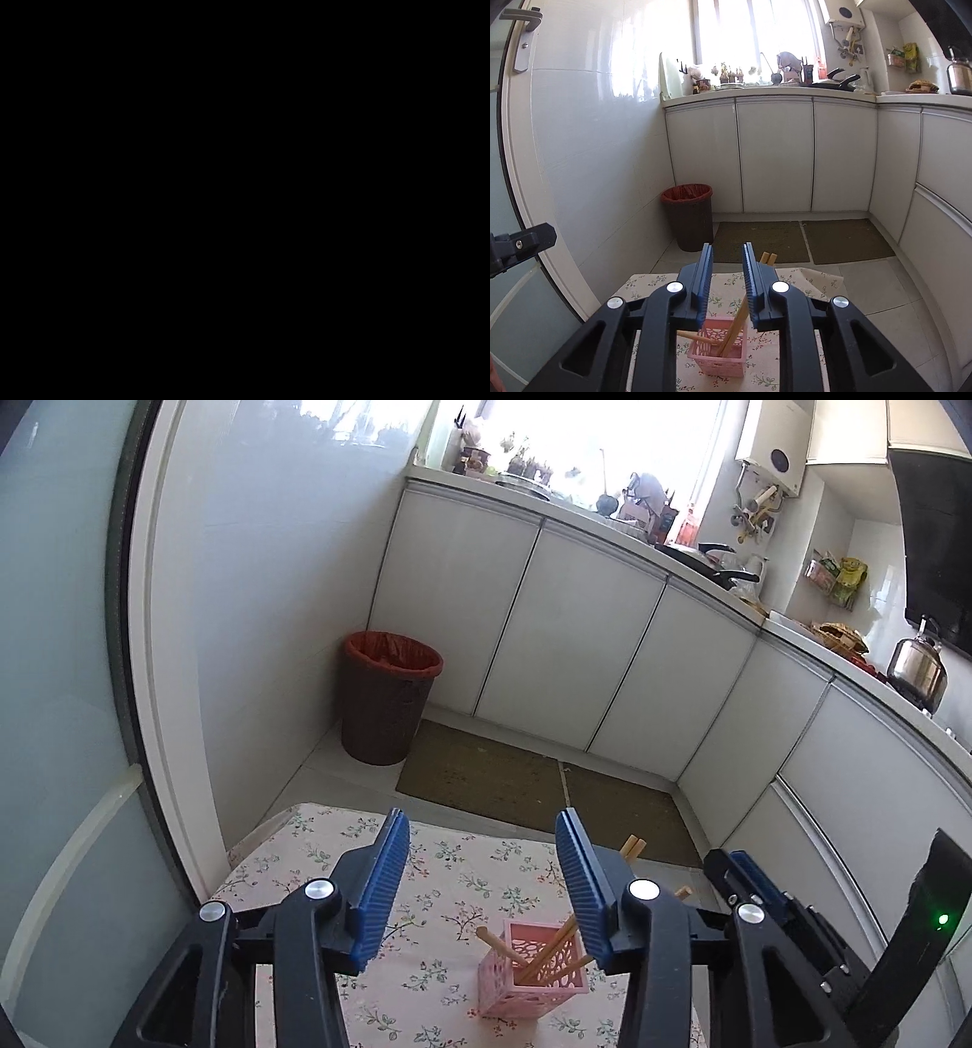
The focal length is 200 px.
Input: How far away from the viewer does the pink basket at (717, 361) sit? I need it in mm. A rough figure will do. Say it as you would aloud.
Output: one hundred eighty-nine millimetres
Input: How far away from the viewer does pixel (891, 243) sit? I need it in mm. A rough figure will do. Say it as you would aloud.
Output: seven hundred eighty-seven millimetres
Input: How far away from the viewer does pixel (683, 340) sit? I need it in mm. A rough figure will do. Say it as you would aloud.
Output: three hundred two millimetres
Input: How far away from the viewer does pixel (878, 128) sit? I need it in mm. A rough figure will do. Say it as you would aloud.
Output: eight hundred thirty-five millimetres
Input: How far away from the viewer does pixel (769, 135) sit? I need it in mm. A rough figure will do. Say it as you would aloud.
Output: nine hundred eighty-one millimetres
